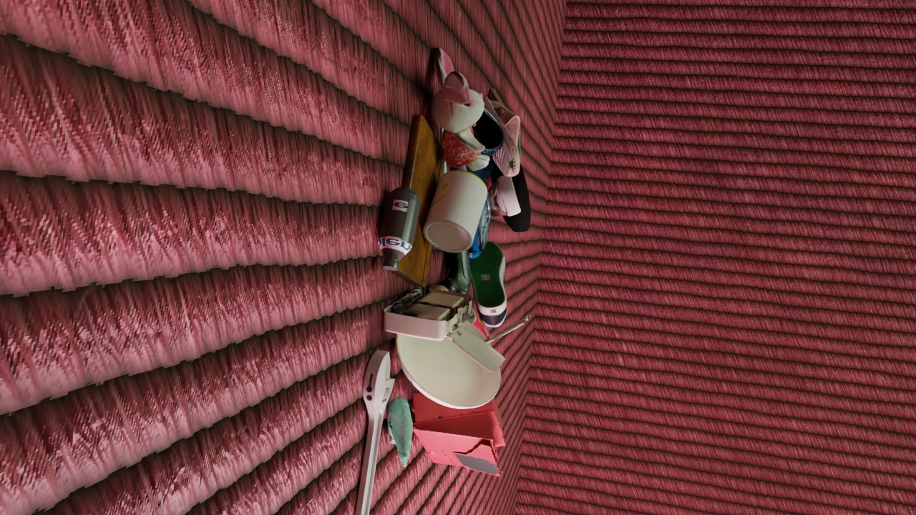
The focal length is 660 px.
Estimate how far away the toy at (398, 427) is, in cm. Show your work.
Opposite edges: (402, 397), (402, 466)
True size across the line of sight ≈ 10.0 cm
Apparent size = 466 - 397 = 69 px
Distance from the camera = focal length · true size / apparent size = 660 · 10.0 / 69 = 95.7 cm
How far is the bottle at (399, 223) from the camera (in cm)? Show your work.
Opposite edges: (407, 187), (388, 270)
True size across the line of sight ≈ 11.2 cm
Apparent size = √((407 - 388)² + (270 - 187)²) = 85 px
Distance from the camera = focal length · true size / apparent size = 660 · 11.2 / 85 = 87.0 cm
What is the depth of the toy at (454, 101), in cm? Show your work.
Opposite edges: (448, 57), (448, 167)
True size across the line of sight ≈ 17.3 cm
Apparent size = 167 - 57 = 110 px
Distance from the camera = focal length · true size / apparent size = 660 · 17.3 / 110 = 103.8 cm
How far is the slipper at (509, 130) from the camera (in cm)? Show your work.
Opposite edges: (501, 102), (512, 177)
True size across the line of sight ≈ 15.2 cm
Apparent size = √((512 - 501)² + (177 - 102)²) = 76 px
Distance from the camera = focal length · true size / apparent size = 660 · 15.2 / 76 = 132.0 cm
